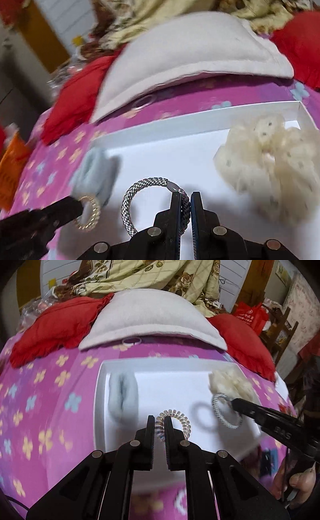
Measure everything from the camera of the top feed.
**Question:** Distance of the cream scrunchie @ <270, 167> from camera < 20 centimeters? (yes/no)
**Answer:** Yes

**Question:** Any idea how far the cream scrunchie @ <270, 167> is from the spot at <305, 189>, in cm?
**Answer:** It's about 4.1 centimeters.

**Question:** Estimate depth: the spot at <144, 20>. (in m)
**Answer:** I'd say 0.701 meters.

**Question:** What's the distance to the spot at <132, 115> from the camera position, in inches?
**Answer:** The spot at <132, 115> sits about 14.1 inches away.

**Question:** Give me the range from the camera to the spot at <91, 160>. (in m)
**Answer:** I'd say 0.236 meters.

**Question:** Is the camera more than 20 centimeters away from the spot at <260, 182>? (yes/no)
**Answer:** No

